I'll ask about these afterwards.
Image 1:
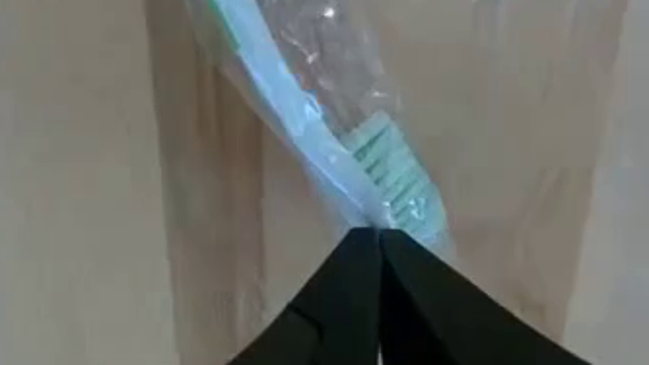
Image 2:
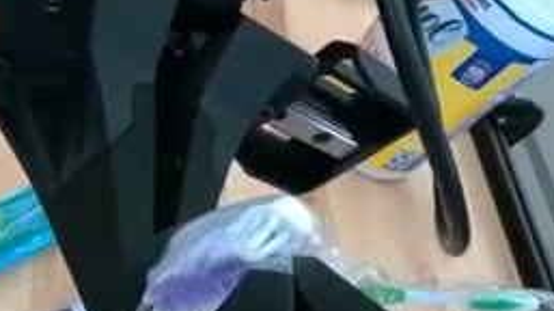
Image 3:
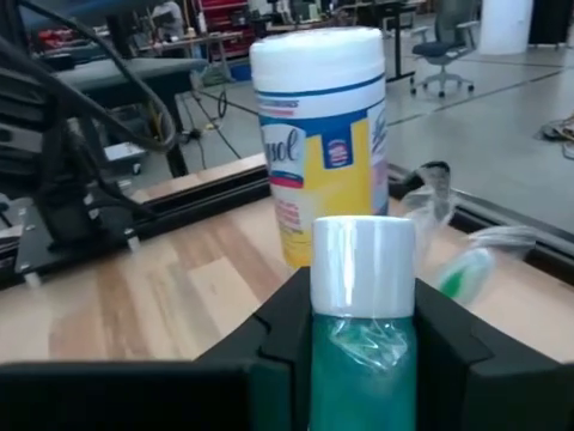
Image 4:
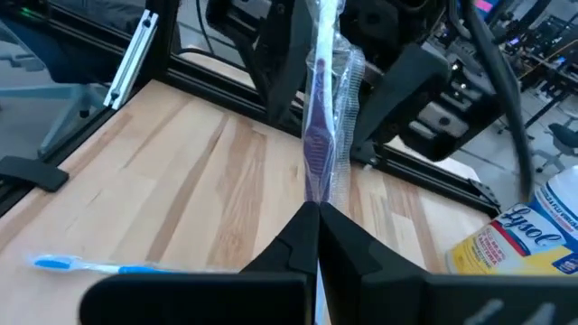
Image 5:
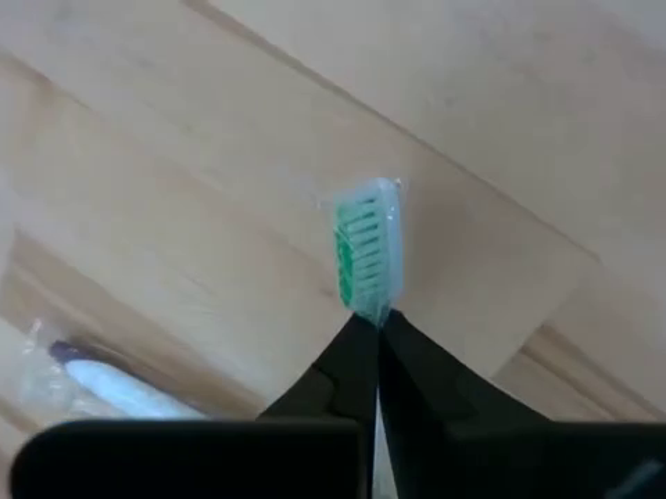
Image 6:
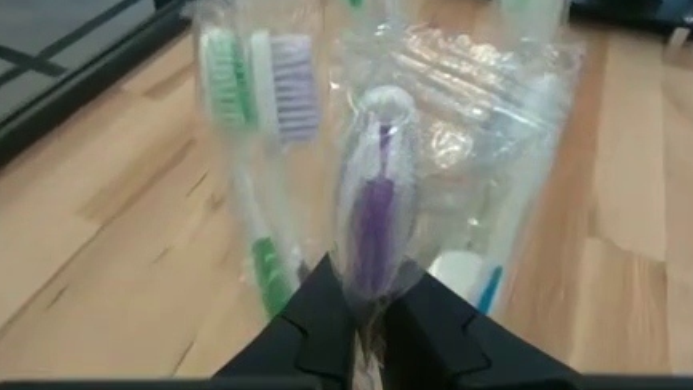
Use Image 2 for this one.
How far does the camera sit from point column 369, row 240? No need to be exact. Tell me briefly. Looks like 53 centimeters.
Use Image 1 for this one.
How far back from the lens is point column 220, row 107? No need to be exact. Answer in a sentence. The depth is 11 centimeters.
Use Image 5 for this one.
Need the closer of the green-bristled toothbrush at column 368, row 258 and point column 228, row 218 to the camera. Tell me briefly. Going with the green-bristled toothbrush at column 368, row 258.
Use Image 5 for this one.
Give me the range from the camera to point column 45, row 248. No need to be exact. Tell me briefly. 15 centimeters, roughly.
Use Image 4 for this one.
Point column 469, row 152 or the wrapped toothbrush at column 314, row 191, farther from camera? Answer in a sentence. Point column 469, row 152, it's more distant.
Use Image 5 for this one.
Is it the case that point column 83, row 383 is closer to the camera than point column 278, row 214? no
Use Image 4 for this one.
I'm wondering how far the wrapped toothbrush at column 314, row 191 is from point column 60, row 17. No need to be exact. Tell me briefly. Roughly 60 centimeters.
